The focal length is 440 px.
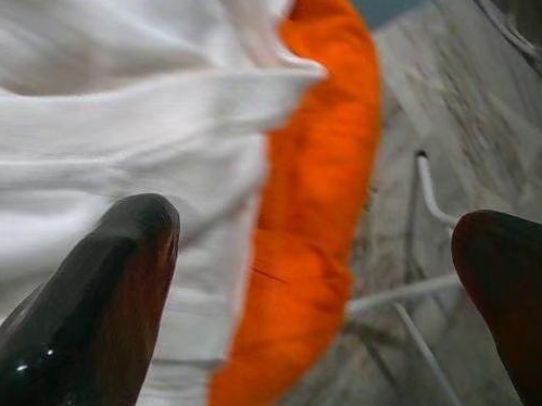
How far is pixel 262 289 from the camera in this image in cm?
18.3

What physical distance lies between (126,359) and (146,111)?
0.264 feet

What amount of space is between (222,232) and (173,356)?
4.4 centimetres

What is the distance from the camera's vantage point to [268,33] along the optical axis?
179mm

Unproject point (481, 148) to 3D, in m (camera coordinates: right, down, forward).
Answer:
(0.582, -0.152, 1.193)

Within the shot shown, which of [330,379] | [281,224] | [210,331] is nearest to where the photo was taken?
[210,331]

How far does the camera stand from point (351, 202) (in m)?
0.212

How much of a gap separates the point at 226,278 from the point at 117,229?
88 millimetres

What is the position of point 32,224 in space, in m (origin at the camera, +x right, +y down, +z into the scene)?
(-0.056, 0.005, 0.108)

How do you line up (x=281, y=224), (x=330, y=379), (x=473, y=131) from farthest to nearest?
(x=473, y=131) > (x=330, y=379) > (x=281, y=224)

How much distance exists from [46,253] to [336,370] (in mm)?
876

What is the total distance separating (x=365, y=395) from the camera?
92.3 cm

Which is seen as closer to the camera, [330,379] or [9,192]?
[9,192]

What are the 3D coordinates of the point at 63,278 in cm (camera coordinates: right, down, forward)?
(-3.1, 1.1, 6.8)

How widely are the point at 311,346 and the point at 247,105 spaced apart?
98mm

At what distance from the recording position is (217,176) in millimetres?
152

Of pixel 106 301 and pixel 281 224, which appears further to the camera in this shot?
pixel 281 224

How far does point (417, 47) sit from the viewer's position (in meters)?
1.115

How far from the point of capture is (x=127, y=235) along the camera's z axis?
77mm

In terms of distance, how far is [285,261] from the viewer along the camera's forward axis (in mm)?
191

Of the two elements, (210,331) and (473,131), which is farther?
(473,131)

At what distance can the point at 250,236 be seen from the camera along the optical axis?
0.585 ft

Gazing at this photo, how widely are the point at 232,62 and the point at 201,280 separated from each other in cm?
8.0
